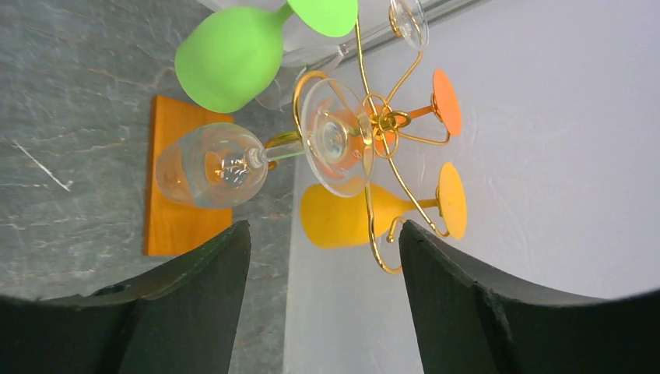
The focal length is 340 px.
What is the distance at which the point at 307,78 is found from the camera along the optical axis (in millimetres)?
194

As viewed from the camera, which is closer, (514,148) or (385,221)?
(385,221)

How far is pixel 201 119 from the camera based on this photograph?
0.491 meters

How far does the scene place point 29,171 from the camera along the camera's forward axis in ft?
1.158

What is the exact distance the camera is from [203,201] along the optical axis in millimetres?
275

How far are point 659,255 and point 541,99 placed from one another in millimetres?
219

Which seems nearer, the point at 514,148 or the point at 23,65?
the point at 23,65

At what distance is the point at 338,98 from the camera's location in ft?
0.695

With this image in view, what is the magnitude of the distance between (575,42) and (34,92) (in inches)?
25.52

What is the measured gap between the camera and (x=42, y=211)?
356 mm

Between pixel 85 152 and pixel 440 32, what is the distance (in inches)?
21.66

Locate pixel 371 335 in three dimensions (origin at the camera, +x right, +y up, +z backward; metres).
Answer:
(0.068, -0.231, -0.527)

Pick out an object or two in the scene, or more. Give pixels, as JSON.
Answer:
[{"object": "yellow glass", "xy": [342, 215]}, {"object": "wine glass rack", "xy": [385, 123]}, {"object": "clear wine glass", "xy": [209, 165]}, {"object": "green glass", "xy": [229, 55]}]

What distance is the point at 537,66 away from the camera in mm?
453

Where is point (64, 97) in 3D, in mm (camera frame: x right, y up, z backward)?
(-304, 105, -384)

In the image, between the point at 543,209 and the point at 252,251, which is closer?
the point at 543,209

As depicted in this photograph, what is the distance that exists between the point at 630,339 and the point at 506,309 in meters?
0.021

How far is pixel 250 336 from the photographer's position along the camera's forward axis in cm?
53.4
